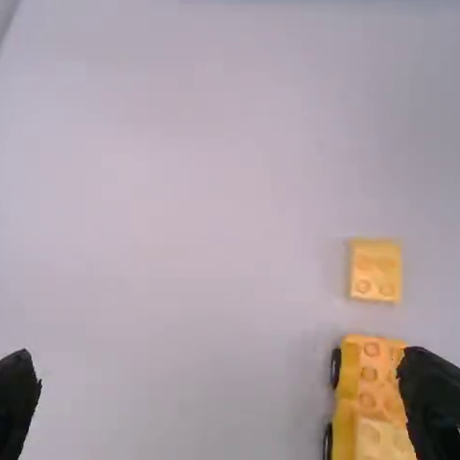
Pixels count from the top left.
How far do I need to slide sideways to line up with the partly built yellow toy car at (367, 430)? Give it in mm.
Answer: right: 86
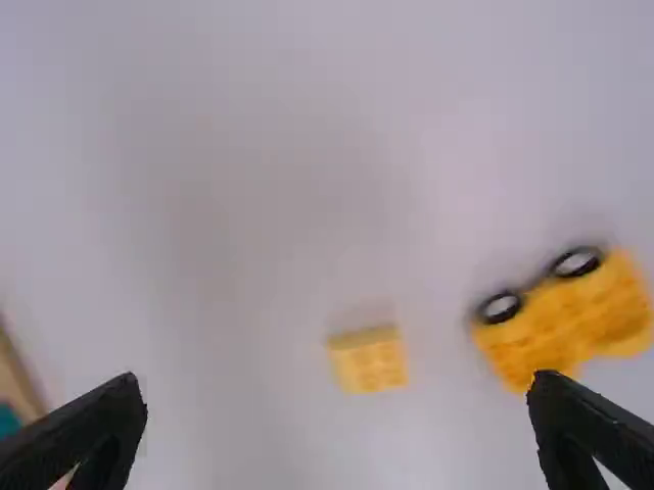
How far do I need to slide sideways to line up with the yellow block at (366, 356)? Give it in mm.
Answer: right: 18
